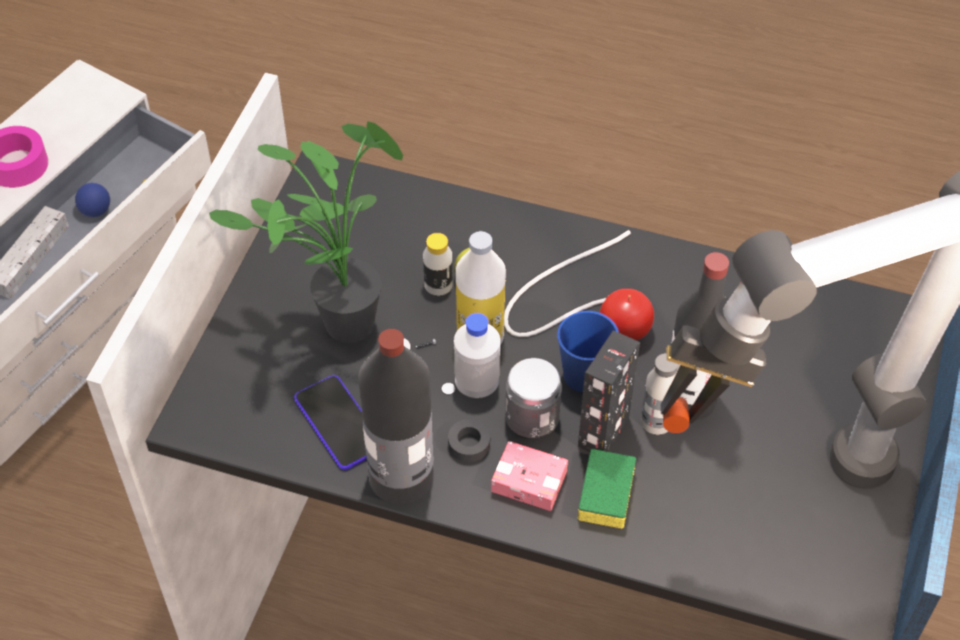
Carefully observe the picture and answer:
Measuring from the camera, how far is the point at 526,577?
2.992 metres

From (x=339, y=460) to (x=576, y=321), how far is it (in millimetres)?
379

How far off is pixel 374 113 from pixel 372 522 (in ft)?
3.790

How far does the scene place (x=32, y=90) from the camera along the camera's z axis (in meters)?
3.810

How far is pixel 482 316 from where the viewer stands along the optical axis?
6.729 feet

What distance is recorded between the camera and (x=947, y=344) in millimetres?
2136

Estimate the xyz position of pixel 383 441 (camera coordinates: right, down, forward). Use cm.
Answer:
(-12.1, 15.3, 191.1)

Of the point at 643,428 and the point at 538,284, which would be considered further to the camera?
the point at 538,284

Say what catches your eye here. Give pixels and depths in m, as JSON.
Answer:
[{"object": "bottle", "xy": [656, 394], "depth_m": 2.024}]

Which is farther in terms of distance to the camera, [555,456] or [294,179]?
[294,179]

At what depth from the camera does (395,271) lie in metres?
2.271

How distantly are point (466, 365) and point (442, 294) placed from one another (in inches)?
7.78

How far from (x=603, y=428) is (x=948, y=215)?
567mm

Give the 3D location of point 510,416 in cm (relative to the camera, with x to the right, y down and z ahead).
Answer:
(4.2, 13.2, 207.3)

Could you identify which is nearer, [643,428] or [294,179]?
[643,428]

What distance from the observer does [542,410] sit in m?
2.035

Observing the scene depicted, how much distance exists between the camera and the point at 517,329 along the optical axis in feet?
7.237

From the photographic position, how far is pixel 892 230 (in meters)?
1.641
